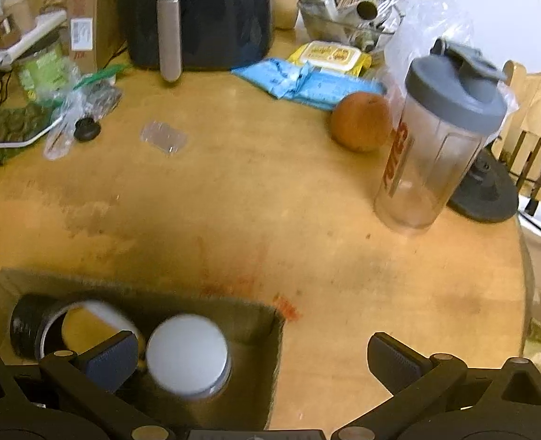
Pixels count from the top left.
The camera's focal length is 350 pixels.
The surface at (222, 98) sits 50.9 cm from the camera.
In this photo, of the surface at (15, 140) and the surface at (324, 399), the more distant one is the surface at (15, 140).
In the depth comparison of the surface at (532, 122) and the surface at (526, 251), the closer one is the surface at (526, 251).
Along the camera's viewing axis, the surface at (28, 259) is 31.6 cm out.
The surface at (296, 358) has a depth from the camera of 27.6 cm.
